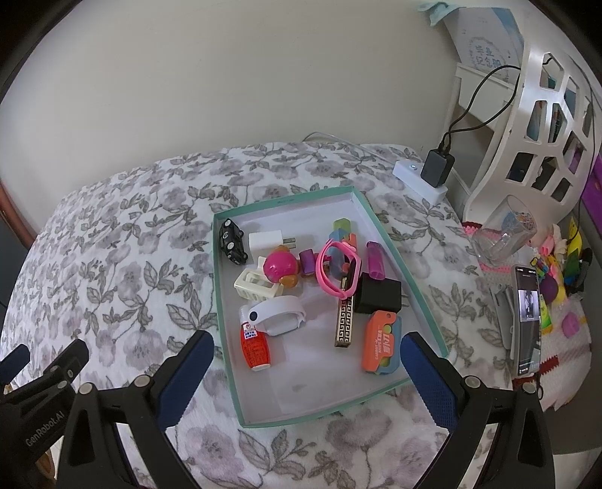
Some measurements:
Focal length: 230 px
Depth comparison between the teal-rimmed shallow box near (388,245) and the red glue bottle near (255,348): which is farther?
the teal-rimmed shallow box
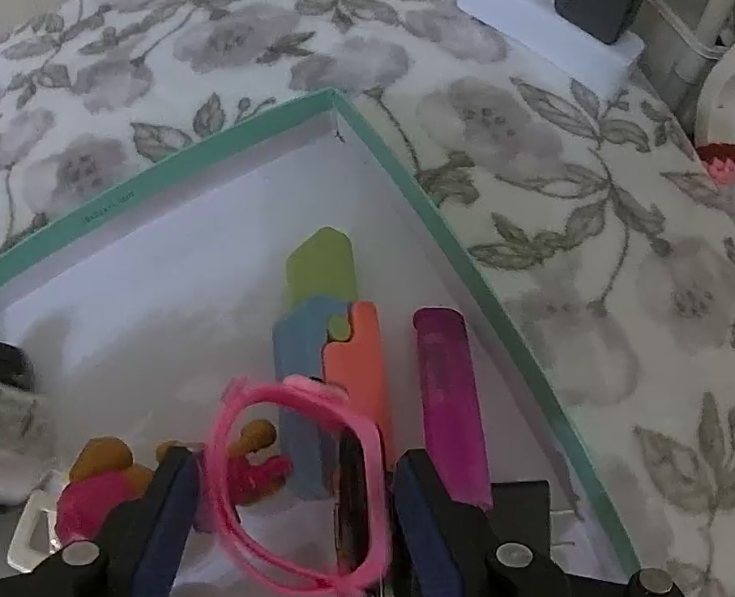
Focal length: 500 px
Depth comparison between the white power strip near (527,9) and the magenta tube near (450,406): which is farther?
the white power strip
